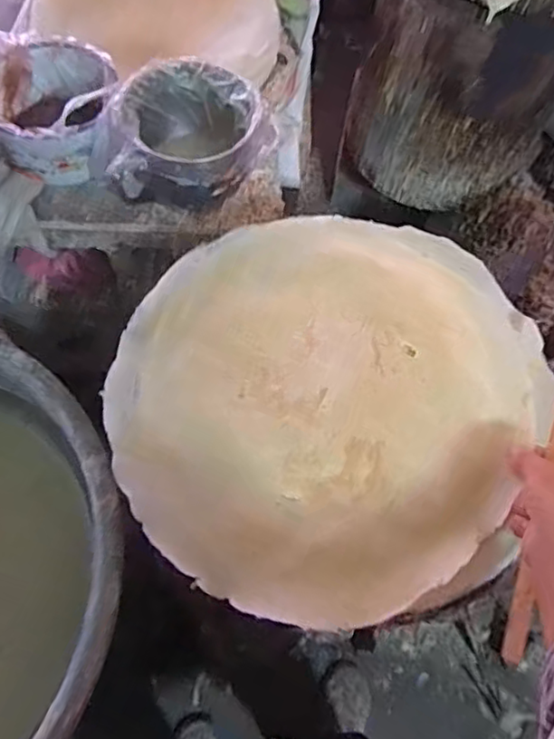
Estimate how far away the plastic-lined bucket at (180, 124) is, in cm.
69.4
